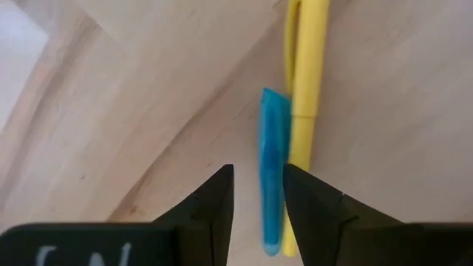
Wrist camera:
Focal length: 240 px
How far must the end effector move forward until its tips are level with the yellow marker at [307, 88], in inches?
Approx. 0.5 in.
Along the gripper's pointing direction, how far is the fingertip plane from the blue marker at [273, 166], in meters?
Approx. 0.013 m.
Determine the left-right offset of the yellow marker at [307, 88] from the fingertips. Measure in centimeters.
2.1 cm to the right.
